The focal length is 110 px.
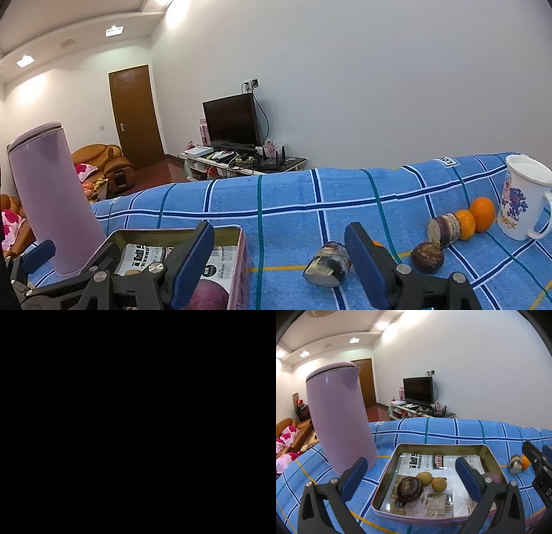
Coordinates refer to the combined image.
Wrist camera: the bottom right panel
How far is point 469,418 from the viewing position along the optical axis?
1.316 m

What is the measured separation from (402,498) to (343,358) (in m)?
4.647

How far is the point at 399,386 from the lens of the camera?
99.47 inches

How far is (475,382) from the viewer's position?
1.070 metres

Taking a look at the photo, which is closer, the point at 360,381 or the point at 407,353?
the point at 407,353

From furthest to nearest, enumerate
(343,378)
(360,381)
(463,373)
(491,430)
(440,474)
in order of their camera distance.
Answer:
(360,381), (463,373), (491,430), (440,474), (343,378)

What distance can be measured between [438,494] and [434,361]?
5.903ft

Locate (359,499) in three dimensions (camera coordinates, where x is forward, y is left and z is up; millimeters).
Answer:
(139, 92, -129)

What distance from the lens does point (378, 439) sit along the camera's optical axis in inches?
12.00

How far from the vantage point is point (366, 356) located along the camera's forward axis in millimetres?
3293

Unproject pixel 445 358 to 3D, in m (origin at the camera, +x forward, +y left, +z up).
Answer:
(1.272, -0.512, 1.035)

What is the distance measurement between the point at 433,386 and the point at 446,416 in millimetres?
620

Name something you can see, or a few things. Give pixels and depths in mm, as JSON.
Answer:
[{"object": "dark brown fruit", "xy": [410, 488], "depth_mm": 143}, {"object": "metal tray", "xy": [441, 446], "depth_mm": 213}, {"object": "tall lilac kettle", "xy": [339, 416], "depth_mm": 151}]

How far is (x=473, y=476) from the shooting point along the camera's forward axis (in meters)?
0.069

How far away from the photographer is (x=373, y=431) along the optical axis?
324 mm

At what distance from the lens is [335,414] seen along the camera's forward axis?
14.4 centimetres

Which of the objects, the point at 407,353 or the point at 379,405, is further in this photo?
the point at 379,405

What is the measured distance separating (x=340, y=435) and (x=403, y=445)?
0.131 metres
